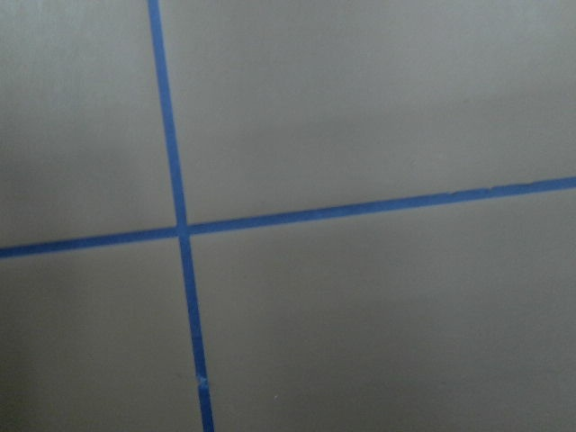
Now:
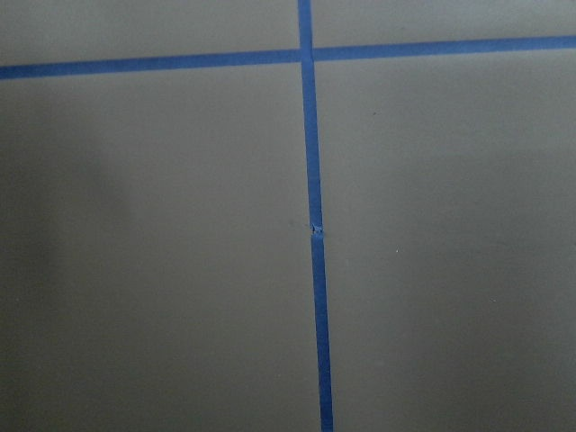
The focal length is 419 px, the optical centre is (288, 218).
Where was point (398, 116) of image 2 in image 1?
[265, 277]
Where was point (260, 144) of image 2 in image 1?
[148, 308]
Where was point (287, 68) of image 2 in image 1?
[167, 243]
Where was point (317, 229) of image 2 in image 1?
[202, 379]
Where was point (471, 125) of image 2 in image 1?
[330, 281]
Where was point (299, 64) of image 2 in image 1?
[177, 238]
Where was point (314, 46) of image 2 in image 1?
[189, 223]
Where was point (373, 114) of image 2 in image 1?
[244, 277]
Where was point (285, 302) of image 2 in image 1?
out of view
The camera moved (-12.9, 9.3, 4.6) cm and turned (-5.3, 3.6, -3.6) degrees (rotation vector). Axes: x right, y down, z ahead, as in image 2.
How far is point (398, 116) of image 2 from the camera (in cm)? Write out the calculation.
In image 1: (265, 277)
Lens distortion: small
Corrected for the turn = (265, 277) rotated by (5.3, -3.6, 3.6) degrees = (236, 236)
Disparity in x = 236 − 398 = -162 px
Pixels from centre = 236 − 288 = -52 px
Depth = (focal length × move right − pixels from centre × move ahead) ÷ disparity = (419 × (-12.9) − (-52) × 4.6) ÷ (-162) = (-5405.1 − (-239.2)) ÷ (-162) = -5165.9 ÷ (-162) = 31.9 cm
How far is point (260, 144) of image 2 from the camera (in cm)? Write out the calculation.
In image 1: (148, 308)
Lens distortion: small
Corrected for the turn = (148, 308) rotated by (5.3, -3.6, 3.6) degrees = (116, 260)
Disparity in x = 116 − 260 = -144 px
Pixels from centre = 116 − 288 = -172 px
Depth = (focal length × move right − pixels from centre × move ahead) ÷ disparity = (419 × (-12.9) − (-172) × 4.6) ÷ (-144) = (-5405.1 − (-791.2)) ÷ (-144) = -4613.9 ÷ (-144) = 32.0 cm
